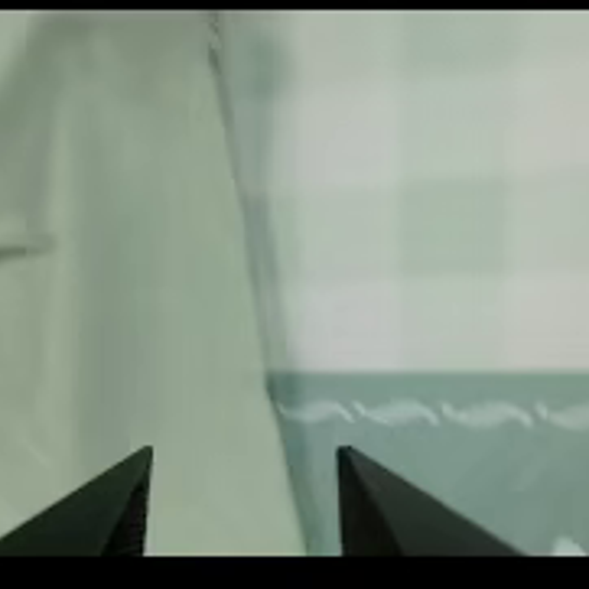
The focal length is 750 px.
What is the direct line distance between the point at x=479, y=125 and the point at x=183, y=131?
A) 7.1 centimeters
B) 21.4 centimeters
C) 12.3 centimeters
D) 4.1 centimeters
Answer: C
How far does the point at x=174, y=203 lie from the point of view of this shot?
A) 89.6 centimeters
B) 54.8 centimeters
C) 146.6 centimeters
D) 33.5 centimeters
Answer: D
Is the distance from the camera to the point at x=479, y=125 smaller than the distance from the camera to the point at x=161, y=385?
A) No
B) Yes
Answer: B
Which sits closer to the camera, the point at x=271, y=473 or the point at x=580, y=476, in this frame?
A) the point at x=580, y=476
B) the point at x=271, y=473
Answer: A
Compute the depth of the point at x=183, y=131 in camera coordinates.
A) 19.0 centimeters
B) 11.2 centimeters
C) 32.4 centimeters
Answer: C
